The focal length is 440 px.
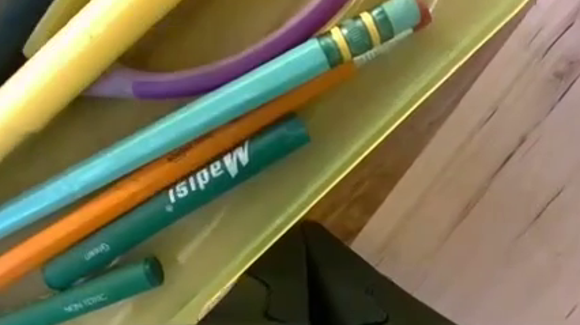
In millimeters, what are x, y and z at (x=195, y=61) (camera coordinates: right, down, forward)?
(-21, -22, 98)

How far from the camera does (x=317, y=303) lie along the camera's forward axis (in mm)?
83

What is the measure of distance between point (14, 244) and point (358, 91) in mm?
90

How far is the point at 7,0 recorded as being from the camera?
85 millimetres

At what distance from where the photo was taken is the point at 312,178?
10.1 cm

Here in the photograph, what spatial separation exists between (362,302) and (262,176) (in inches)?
1.66

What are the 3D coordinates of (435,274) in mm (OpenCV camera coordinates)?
(32, 25, 100)

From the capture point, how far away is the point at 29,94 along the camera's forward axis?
0.269ft

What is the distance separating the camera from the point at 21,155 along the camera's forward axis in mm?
104

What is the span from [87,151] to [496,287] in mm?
99

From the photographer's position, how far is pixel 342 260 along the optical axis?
0.082 metres

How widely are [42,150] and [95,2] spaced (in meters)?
0.043

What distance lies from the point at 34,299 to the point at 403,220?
9.3cm

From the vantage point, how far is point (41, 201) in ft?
0.307

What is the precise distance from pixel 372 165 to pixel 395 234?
1.7cm

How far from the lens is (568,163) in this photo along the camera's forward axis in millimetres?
97

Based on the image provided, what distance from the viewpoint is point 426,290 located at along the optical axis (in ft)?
0.330

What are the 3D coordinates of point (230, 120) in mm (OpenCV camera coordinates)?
(-12, -9, 90)

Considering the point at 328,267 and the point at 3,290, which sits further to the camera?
the point at 3,290
